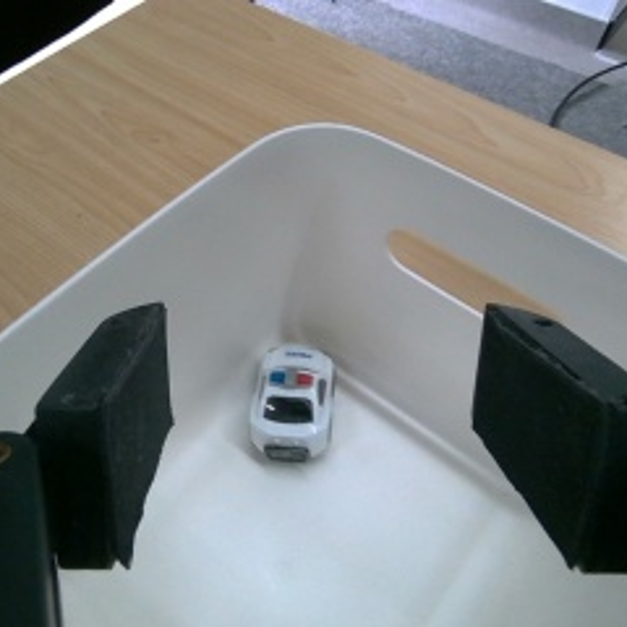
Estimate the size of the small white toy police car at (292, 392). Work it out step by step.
Physical size ≈ 5.9 cm
Opposite edges: (292, 346), (292, 461)
Size in pixels = 461 − 346 = 115 px
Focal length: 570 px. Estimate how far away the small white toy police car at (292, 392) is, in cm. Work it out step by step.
Depth = focal length × physical size ÷ size in pixels = 570 × 5.9 ÷ 115 = 29.2 cm
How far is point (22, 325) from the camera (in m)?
0.17
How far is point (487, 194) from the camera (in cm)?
19.7
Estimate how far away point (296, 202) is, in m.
0.24
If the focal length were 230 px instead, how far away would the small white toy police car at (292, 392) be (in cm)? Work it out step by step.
Depth = focal length × physical size ÷ size in pixels = 230 × 5.9 ÷ 115 = 11.8 cm
